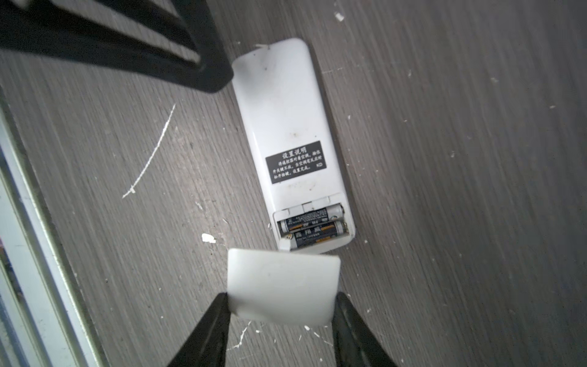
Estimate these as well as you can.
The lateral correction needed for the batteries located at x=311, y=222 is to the right.
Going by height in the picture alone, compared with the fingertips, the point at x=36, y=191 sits higher.
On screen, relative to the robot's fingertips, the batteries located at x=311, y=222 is higher.
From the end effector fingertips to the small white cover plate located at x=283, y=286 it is 1.4 centimeters.
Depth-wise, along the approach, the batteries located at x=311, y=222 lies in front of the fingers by 5.1 centimeters.
